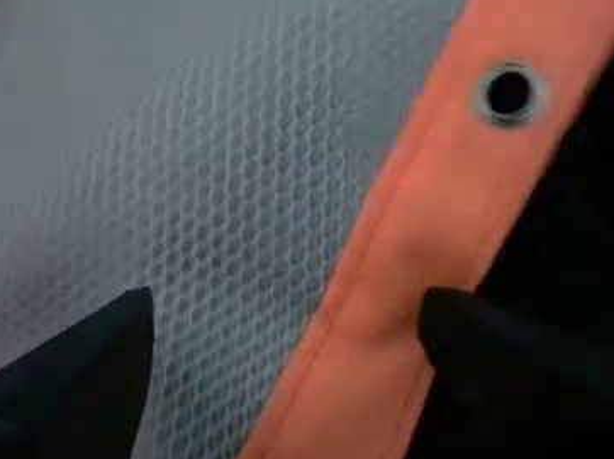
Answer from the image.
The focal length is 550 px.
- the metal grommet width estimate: 12 millimeters.
